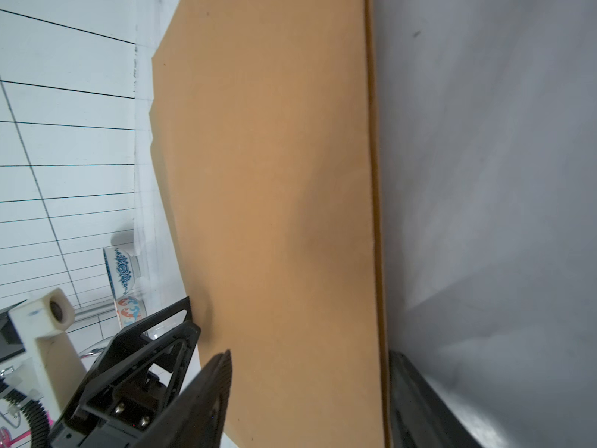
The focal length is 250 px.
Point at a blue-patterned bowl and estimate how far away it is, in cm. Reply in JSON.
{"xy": [122, 266], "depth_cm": 58.4}
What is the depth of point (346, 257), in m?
0.104
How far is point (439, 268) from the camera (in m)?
0.081
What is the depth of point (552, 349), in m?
0.063
